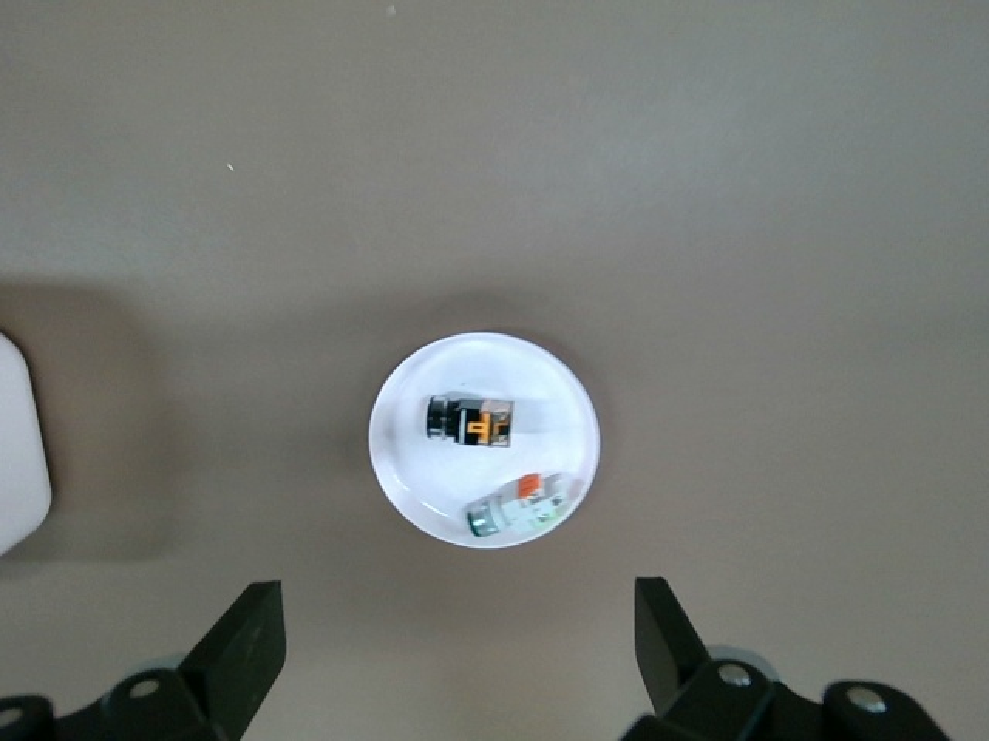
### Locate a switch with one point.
<472, 422>

